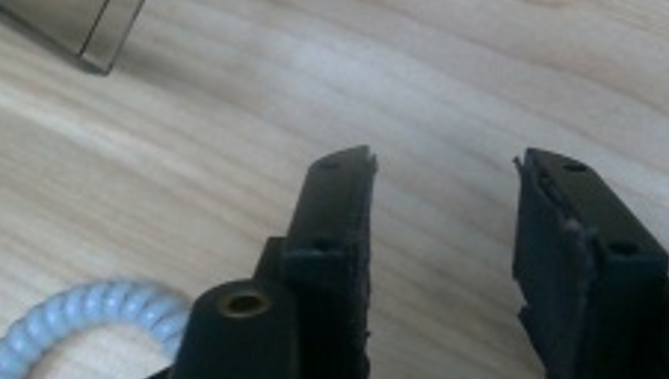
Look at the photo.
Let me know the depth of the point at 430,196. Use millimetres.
140 millimetres
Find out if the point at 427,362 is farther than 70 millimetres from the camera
yes
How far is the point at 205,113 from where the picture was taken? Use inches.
6.1 inches
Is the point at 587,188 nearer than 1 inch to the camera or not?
no
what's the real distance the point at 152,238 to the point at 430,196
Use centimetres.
6.3 centimetres
